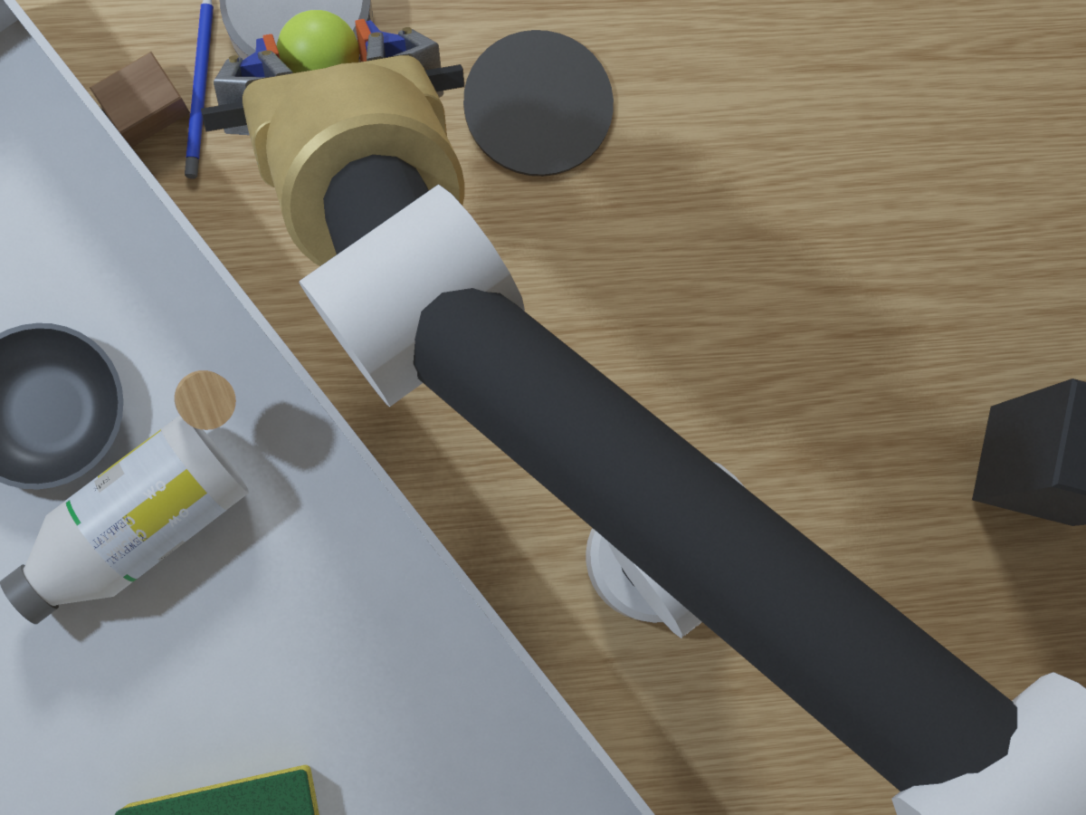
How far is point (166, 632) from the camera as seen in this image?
733 mm

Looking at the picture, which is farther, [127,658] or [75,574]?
[127,658]

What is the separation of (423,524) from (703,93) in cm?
31.7

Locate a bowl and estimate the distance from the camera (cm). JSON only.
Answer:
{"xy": [54, 405], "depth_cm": 74.1}

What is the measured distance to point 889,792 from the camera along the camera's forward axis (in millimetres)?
749

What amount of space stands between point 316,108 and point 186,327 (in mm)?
268

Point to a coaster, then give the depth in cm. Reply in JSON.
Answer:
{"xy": [538, 102], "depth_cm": 78.6}

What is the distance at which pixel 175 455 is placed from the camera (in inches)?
27.23

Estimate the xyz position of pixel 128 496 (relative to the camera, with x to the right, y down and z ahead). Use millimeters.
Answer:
(-214, 46, 687)

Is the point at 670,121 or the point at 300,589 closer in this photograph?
the point at 300,589

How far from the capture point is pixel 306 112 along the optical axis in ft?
1.725

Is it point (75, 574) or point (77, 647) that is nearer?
point (75, 574)

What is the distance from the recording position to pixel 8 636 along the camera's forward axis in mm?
727

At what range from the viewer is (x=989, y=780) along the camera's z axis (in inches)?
14.70

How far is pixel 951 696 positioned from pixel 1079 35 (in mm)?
574

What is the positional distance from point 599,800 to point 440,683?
10.9 centimetres

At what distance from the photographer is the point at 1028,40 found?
0.815 metres

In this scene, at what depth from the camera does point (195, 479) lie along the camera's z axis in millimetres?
691

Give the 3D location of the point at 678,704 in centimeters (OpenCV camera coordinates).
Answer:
(7.6, 16.7, 74.8)
